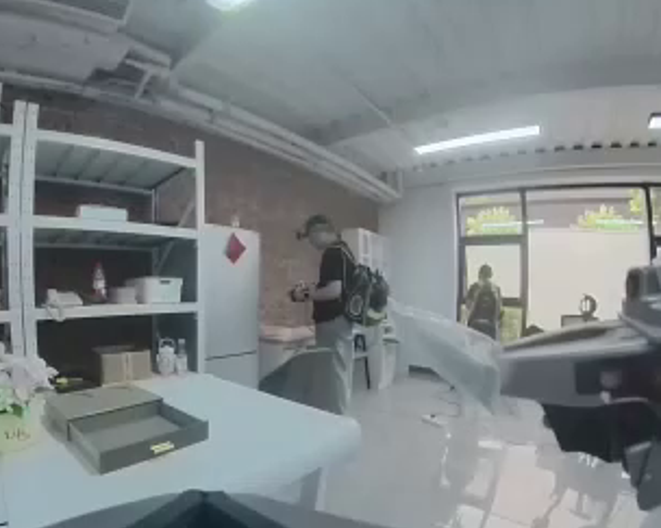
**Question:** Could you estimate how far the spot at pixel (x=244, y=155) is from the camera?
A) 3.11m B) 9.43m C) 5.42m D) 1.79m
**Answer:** A) 3.11m

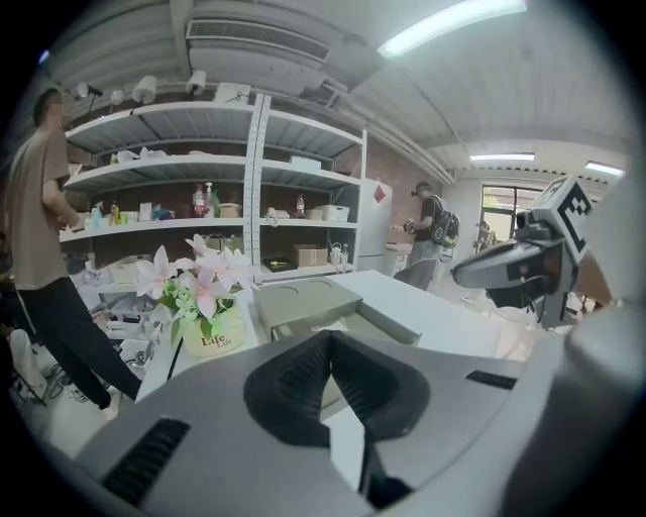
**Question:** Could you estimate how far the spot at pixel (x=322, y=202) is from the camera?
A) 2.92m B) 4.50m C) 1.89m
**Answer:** C) 1.89m

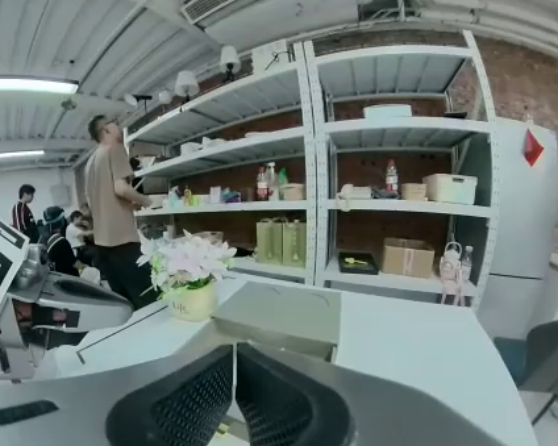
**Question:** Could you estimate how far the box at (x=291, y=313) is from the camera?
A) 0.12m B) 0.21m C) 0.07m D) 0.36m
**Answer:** D) 0.36m

